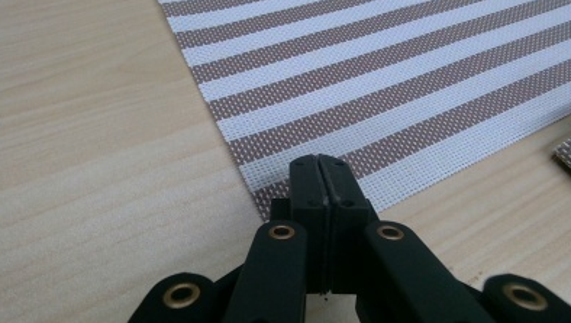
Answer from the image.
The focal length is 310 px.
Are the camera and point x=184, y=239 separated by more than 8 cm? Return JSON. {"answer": true}
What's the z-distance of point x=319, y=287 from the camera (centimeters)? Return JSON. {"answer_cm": 7.7}
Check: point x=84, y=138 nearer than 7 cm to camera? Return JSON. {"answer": false}
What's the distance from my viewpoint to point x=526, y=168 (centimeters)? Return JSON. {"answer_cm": 12.9}
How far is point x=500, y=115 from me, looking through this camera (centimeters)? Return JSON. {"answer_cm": 14.2}
